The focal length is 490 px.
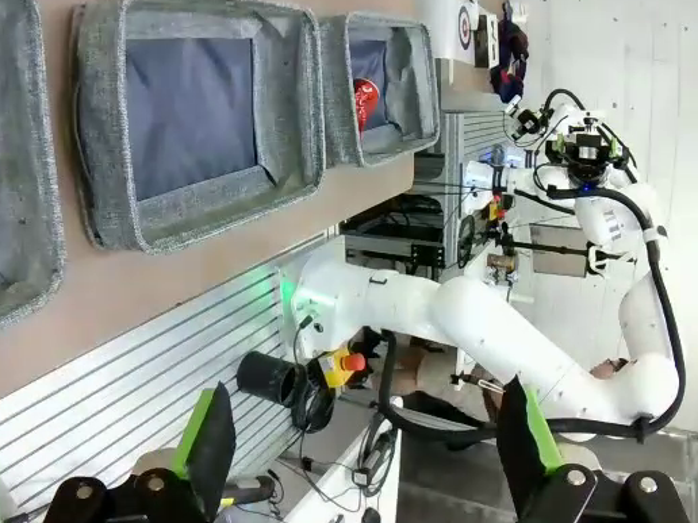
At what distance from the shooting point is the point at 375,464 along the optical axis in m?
1.104

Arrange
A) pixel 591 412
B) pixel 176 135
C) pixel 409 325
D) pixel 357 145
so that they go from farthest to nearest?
pixel 409 325, pixel 591 412, pixel 357 145, pixel 176 135

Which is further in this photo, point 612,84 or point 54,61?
point 612,84

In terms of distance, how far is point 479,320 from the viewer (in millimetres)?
805

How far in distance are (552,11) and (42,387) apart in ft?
10.614

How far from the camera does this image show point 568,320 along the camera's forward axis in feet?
10.630

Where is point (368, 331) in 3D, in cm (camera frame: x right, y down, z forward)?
(4.4, 15.7, 108.7)

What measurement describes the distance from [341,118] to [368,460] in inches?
32.09

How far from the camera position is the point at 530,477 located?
10.3 centimetres

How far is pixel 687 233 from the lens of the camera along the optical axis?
2.669 meters

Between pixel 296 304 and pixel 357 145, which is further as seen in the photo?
pixel 296 304

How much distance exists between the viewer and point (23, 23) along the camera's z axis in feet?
0.949

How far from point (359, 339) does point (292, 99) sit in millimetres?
614

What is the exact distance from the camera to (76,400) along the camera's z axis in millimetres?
582

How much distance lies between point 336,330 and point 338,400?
1.106 feet

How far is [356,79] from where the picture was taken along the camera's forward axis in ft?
2.431

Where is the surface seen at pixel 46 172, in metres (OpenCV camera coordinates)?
(-0.234, -0.070, 0.328)

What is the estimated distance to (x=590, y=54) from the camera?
104.28 inches

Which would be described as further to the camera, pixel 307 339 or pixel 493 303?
pixel 307 339

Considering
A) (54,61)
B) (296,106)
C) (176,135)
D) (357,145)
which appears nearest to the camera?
(54,61)

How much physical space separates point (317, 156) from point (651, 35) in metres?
2.922

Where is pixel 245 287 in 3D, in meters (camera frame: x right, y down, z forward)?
(-0.180, 0.045, 0.841)

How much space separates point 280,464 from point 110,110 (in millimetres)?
853
